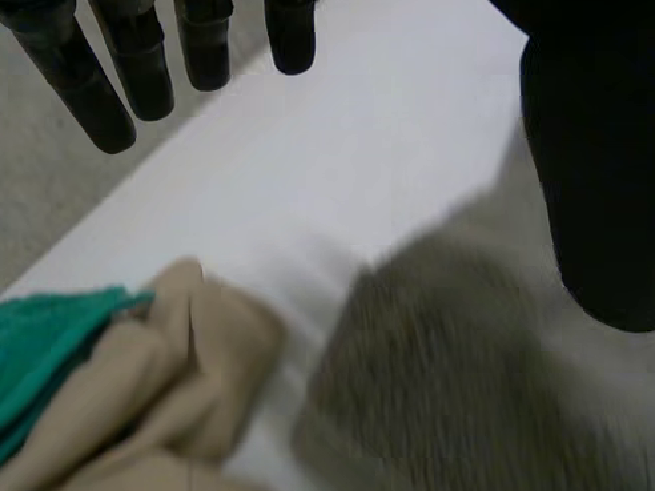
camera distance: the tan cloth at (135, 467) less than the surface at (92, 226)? yep
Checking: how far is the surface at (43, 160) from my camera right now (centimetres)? 54.6
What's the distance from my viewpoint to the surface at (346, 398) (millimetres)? 225
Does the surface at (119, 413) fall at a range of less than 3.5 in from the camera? nope
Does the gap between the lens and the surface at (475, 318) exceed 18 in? nope
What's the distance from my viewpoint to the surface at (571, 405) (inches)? 7.1
